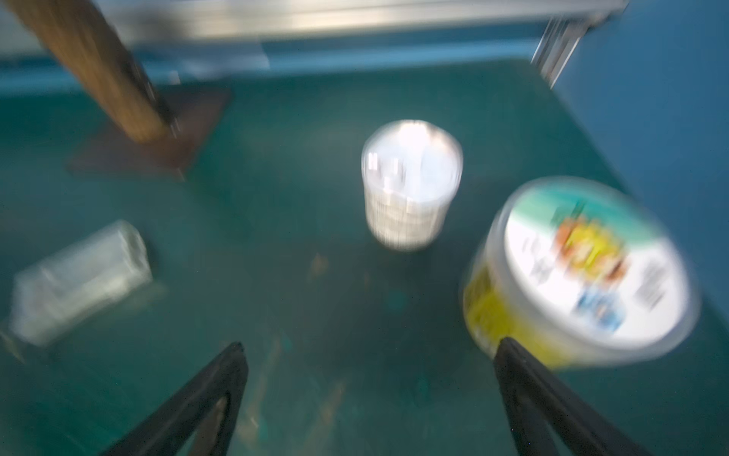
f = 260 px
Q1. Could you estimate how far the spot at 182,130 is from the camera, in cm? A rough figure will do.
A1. About 32cm

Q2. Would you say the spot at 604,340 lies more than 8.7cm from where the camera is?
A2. Yep

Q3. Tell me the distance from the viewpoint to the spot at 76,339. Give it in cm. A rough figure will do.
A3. About 20cm

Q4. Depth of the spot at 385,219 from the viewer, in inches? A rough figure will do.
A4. About 8in

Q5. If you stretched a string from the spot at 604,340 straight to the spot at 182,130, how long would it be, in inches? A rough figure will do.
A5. About 17in

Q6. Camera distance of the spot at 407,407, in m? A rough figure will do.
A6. About 0.17m

